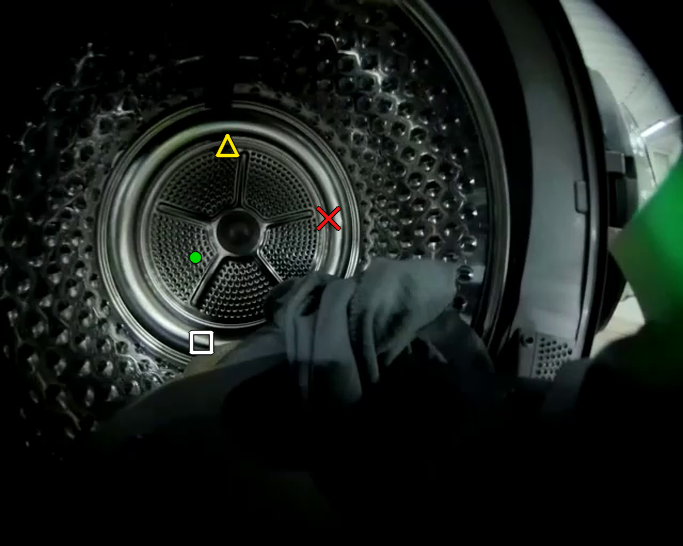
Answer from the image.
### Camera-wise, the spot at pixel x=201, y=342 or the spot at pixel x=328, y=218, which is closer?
the spot at pixel x=201, y=342

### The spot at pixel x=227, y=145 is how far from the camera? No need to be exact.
0.24 m

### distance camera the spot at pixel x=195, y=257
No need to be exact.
0.25 m

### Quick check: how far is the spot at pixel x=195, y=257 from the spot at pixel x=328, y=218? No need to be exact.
0.31 m

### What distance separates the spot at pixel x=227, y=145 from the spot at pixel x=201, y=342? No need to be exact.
0.41 m

